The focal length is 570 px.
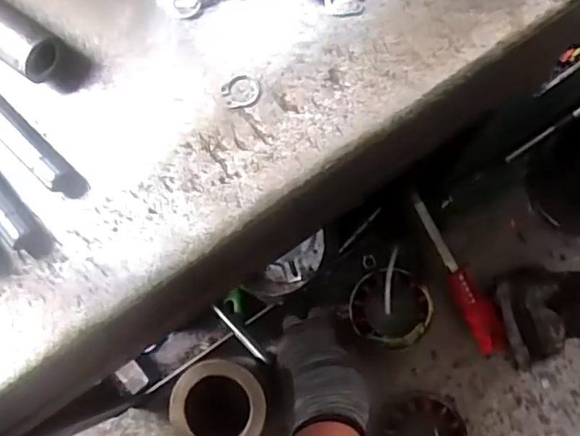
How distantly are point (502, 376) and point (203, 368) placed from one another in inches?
12.97

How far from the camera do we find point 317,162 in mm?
226

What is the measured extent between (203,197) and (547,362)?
527mm

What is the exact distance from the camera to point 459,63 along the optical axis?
0.739ft

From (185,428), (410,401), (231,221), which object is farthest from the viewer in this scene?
(410,401)

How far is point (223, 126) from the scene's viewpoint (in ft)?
0.76

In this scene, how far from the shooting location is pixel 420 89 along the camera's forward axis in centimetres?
22.5

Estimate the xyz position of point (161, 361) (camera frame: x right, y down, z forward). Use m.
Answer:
(-0.146, 0.163, 0.649)

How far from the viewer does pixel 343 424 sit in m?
0.49

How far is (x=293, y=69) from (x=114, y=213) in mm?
93

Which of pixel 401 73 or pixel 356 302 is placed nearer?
pixel 401 73

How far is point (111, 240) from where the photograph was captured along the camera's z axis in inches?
9.06

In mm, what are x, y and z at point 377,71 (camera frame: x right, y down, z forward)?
(35, -59, 229)

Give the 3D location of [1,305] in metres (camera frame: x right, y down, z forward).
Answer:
(-0.116, 0.035, 0.229)

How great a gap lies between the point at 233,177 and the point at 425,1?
105 millimetres

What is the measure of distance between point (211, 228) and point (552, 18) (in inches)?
6.22

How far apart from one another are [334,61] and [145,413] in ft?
1.76

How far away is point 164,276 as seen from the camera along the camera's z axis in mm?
225

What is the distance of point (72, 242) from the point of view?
0.758 ft

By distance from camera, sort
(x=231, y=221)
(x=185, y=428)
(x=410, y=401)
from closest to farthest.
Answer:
(x=231, y=221) < (x=185, y=428) < (x=410, y=401)

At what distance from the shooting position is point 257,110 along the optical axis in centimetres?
23.0

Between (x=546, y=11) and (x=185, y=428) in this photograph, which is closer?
(x=546, y=11)

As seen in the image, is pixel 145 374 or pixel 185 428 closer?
pixel 185 428
